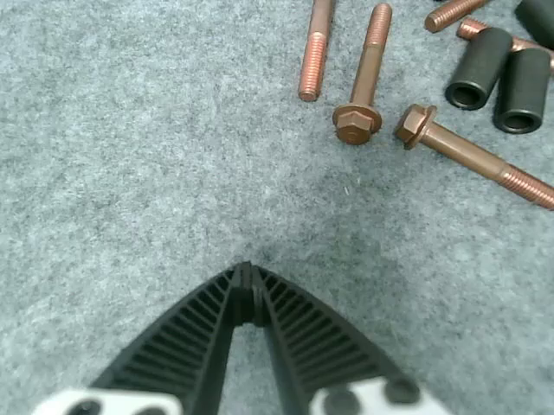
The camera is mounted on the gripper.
Prompt: The surface at column 267, row 194 closer than 80 mm to the lens? Write 1 for yes and 0 for no.
Response: 0

Prompt: The surface at column 275, row 123 closer than 300 mm to the lens? Write 1 for yes and 0 for no.
Response: 1

Prompt: The surface at column 336, row 245 closer than 400 mm to the lens? Write 1 for yes and 0 for no.
Response: 1

